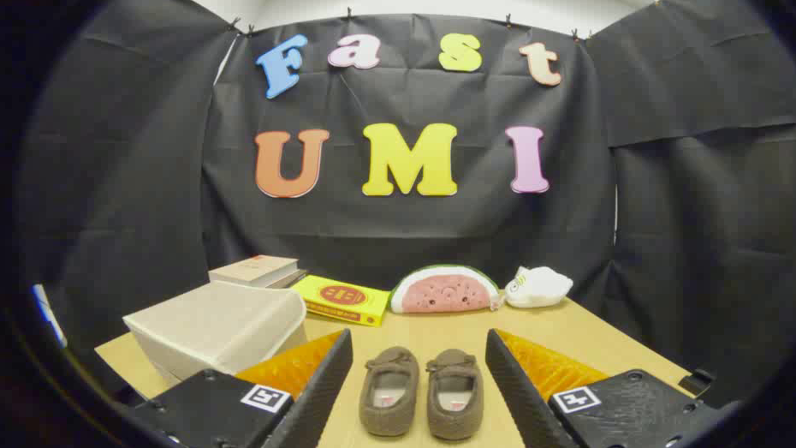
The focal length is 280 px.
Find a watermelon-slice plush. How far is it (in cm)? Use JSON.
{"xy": [443, 287], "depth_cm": 71.6}
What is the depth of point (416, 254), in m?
1.037
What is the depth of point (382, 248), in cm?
102.6
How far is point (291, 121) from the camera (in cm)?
101.7
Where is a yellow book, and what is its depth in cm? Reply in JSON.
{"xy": [348, 301], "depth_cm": 65.7}
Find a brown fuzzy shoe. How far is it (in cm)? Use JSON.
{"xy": [454, 387], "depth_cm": 30.8}
